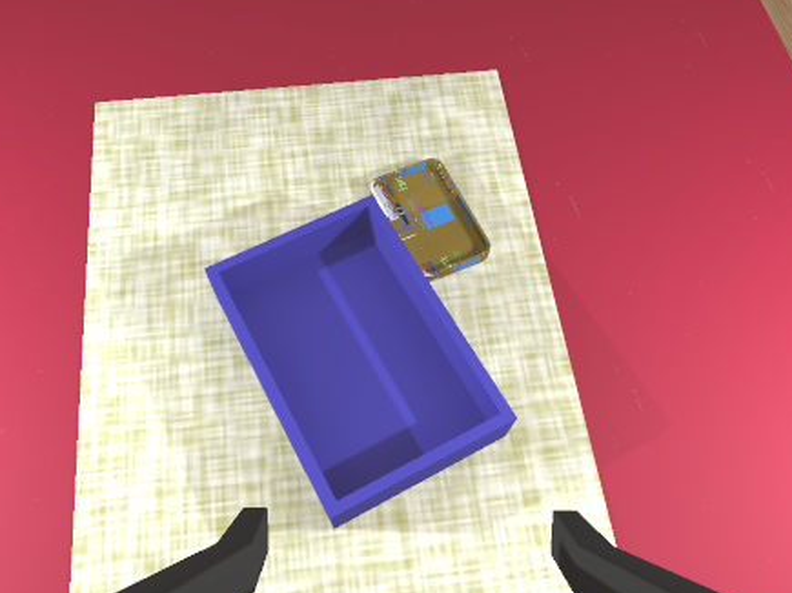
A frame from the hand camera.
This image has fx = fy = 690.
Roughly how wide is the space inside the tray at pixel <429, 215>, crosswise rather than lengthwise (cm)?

About 6 centimeters.

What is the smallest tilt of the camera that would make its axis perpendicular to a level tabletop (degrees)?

About 28 deg.

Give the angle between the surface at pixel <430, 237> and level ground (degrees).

About 0 deg.

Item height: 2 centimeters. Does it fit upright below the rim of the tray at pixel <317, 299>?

Yep.

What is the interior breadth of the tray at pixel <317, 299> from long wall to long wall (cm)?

About 13 centimeters.

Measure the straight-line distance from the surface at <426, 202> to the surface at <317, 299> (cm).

About 13 centimeters.

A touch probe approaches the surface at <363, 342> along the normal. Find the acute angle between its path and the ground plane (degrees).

About 90 deg.

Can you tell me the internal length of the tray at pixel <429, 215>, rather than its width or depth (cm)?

About 10 centimeters.

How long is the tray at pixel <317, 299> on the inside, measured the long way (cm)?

About 19 centimeters.

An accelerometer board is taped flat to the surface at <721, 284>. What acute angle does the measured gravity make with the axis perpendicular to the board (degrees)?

About 0 deg.

